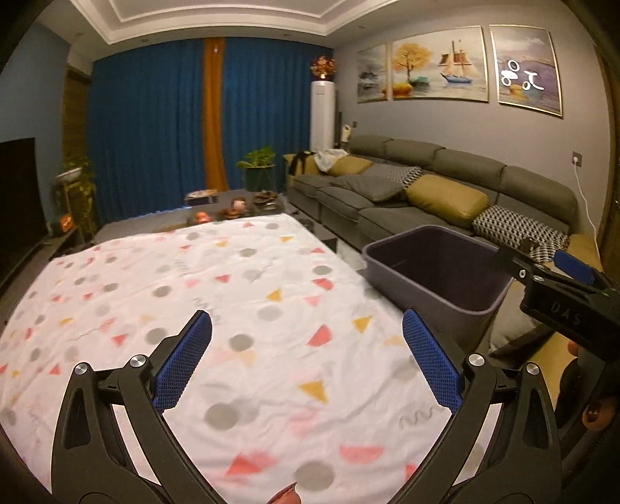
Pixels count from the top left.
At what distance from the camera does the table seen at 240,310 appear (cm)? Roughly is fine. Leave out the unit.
31
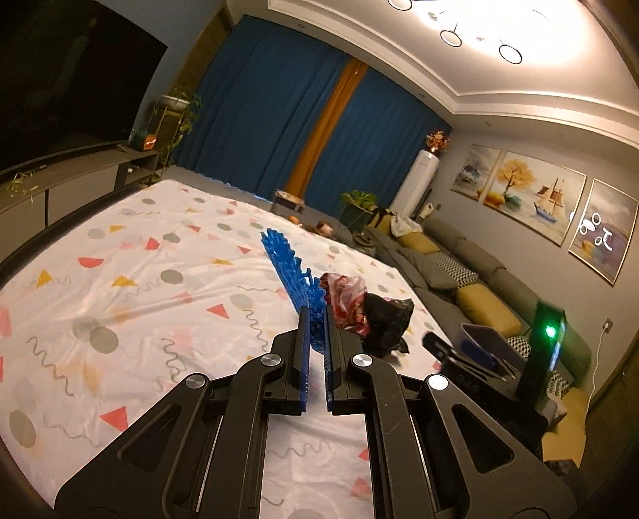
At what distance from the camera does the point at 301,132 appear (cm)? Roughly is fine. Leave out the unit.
292
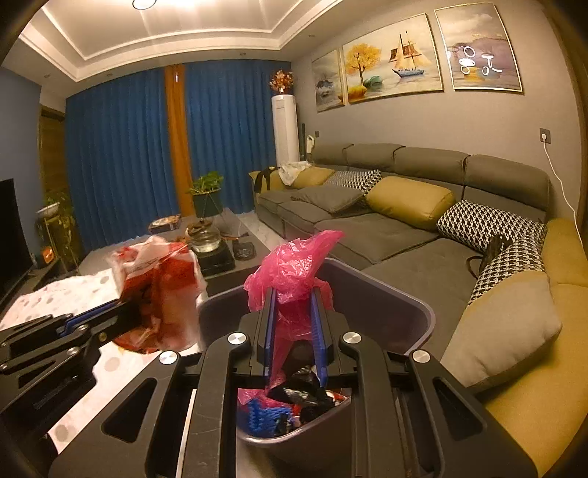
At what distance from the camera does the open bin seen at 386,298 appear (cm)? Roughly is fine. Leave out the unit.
26
